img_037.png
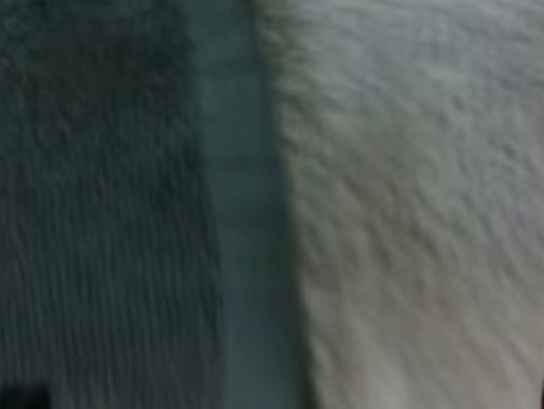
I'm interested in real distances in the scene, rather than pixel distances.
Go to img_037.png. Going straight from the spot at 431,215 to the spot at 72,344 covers 71 mm.
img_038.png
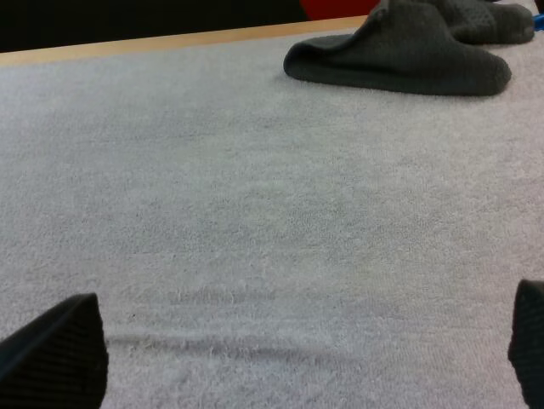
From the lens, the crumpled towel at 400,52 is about 531 mm away.
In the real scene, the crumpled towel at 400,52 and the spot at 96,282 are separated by 367 mm, point to point.
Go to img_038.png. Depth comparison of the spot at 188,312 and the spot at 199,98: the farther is the spot at 199,98.
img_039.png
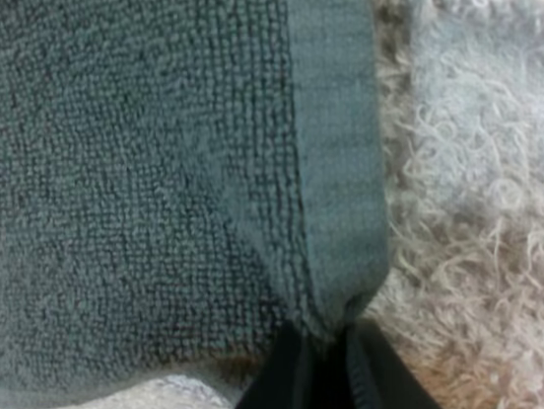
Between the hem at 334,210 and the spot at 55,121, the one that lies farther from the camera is the spot at 55,121.
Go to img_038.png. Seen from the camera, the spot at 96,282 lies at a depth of 440 mm.
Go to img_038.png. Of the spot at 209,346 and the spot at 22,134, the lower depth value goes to the spot at 209,346.
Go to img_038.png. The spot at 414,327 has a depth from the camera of 357 mm.
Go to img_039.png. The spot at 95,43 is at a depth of 126 mm.
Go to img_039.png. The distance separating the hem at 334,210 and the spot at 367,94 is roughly 22 mm.
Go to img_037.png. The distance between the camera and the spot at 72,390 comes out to 188 mm.
